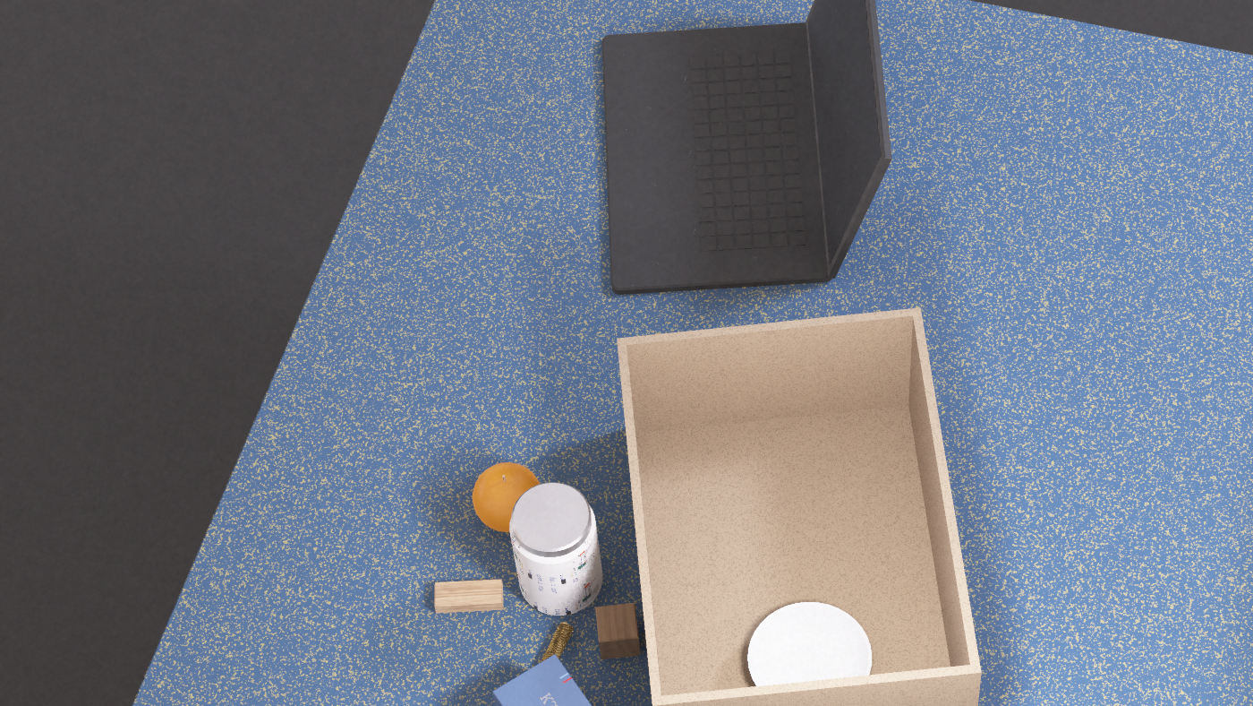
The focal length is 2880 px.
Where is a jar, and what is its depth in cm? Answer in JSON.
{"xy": [556, 548], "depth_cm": 275.3}
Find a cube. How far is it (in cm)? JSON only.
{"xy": [617, 631], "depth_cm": 280.6}
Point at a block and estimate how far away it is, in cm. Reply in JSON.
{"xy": [469, 596], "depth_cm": 286.3}
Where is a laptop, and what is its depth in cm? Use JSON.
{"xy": [743, 150], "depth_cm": 314.5}
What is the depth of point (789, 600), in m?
2.85
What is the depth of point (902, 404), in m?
2.96
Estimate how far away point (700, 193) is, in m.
3.12
